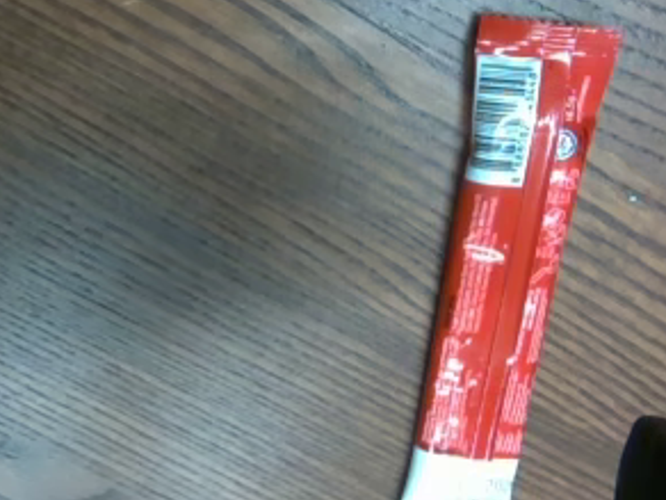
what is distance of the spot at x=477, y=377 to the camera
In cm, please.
22.4 centimeters.
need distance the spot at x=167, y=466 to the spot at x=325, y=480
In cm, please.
5.0 centimeters.
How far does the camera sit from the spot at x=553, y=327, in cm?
22.9 centimeters.
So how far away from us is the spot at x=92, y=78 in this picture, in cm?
18.9 centimeters.
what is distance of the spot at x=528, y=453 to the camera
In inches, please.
9.6 inches.
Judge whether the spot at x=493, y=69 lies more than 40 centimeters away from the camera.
No.
